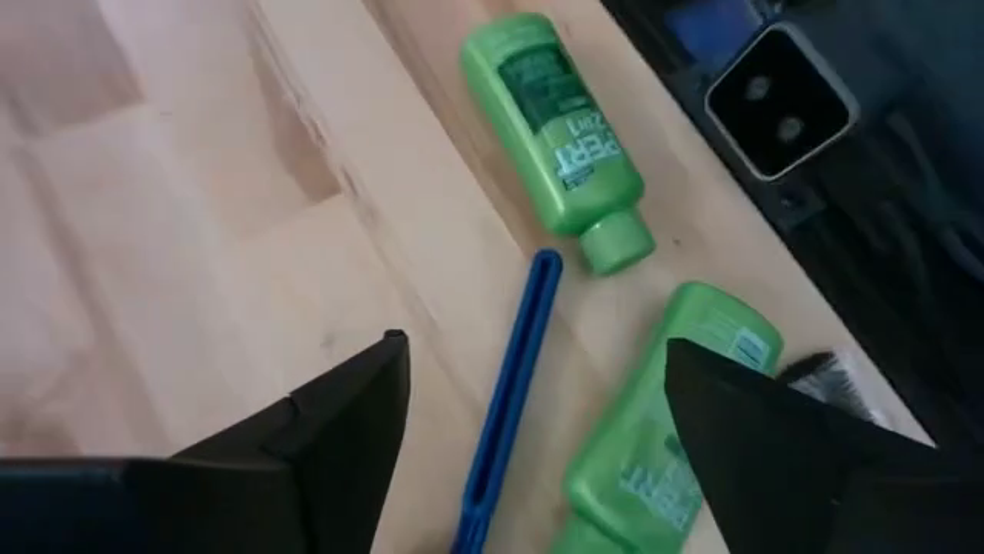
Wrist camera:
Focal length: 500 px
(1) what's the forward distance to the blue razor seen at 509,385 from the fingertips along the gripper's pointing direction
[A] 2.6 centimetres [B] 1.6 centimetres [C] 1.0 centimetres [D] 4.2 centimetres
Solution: [D] 4.2 centimetres
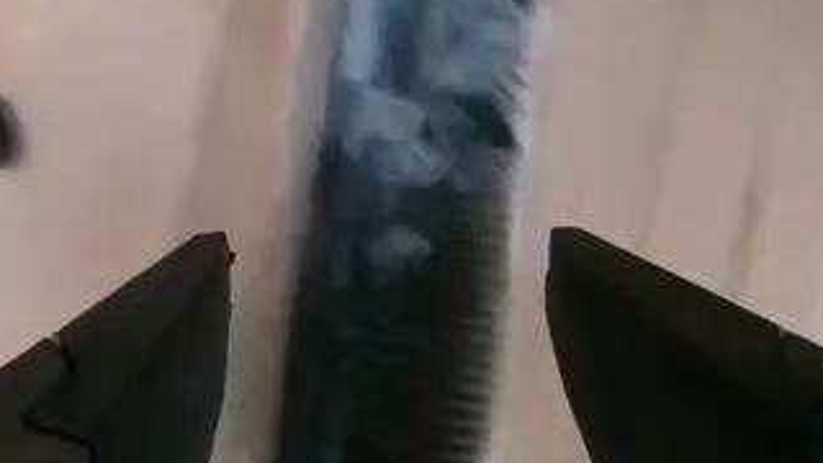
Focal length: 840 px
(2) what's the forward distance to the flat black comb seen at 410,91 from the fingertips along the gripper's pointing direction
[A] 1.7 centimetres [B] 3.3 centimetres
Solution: [A] 1.7 centimetres
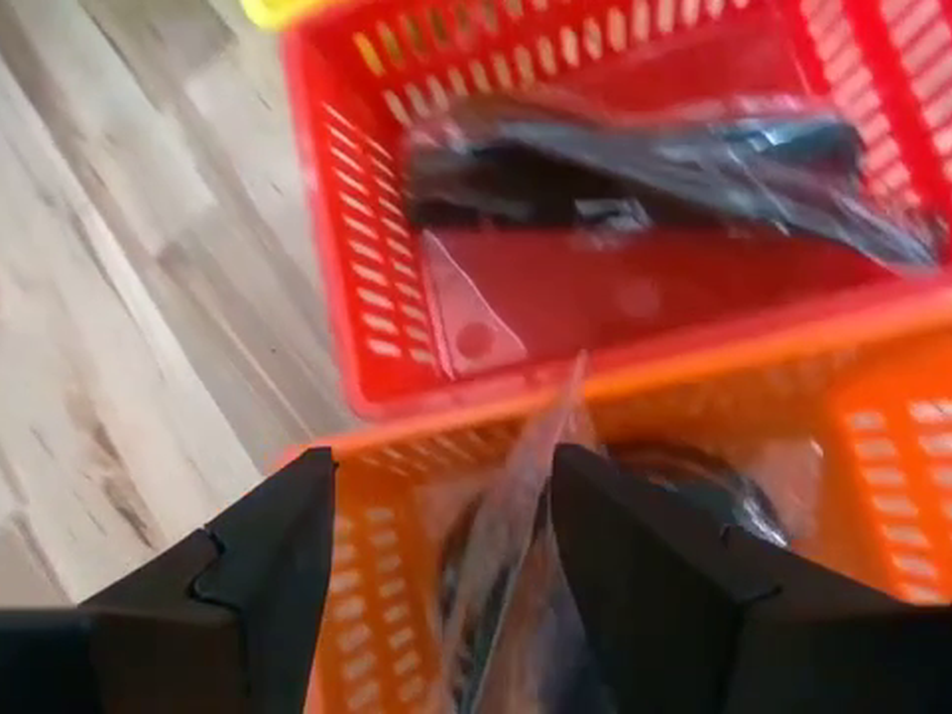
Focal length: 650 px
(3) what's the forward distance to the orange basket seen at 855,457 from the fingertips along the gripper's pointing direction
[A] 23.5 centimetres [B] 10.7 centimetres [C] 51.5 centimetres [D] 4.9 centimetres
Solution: [D] 4.9 centimetres
